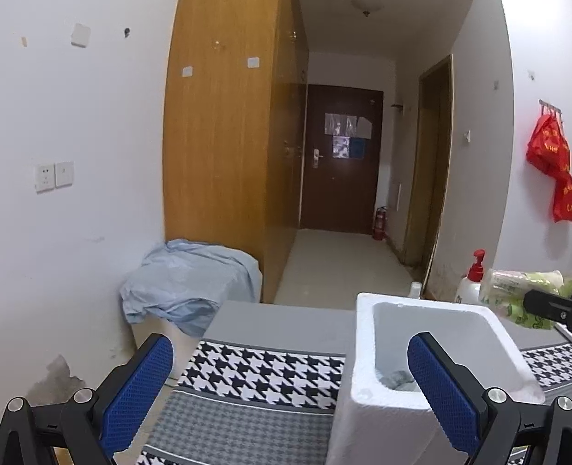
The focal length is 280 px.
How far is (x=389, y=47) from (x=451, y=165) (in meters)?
2.088

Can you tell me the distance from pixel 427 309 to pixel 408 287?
7.542 ft

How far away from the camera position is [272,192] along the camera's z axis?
5.280ft

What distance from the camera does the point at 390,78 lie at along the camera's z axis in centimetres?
336.9

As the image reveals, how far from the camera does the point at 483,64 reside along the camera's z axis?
124.0cm

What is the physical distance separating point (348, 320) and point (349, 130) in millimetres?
3549

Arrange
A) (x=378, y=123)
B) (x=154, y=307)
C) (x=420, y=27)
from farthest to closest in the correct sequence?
(x=378, y=123), (x=420, y=27), (x=154, y=307)

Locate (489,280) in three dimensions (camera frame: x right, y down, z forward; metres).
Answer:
(0.151, 0.033, 0.170)

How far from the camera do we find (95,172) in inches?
36.29

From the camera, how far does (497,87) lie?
114.1 cm

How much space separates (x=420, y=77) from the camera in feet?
7.724

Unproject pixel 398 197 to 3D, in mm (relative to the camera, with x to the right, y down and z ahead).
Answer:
(1354, -437, 3230)

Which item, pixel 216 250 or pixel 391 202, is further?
pixel 391 202

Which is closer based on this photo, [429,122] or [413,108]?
[429,122]

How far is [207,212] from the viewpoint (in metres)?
1.484

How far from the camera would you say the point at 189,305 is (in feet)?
3.484

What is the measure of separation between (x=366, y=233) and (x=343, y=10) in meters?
2.942

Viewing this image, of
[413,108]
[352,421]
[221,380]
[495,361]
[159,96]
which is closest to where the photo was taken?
[352,421]

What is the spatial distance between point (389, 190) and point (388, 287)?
5.915ft

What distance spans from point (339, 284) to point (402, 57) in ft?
9.823

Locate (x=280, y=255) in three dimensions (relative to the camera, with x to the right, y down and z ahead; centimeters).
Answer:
(-4.3, 17.6, 220.5)

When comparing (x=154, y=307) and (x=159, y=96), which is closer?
(x=154, y=307)

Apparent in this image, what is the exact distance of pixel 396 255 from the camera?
10.268ft
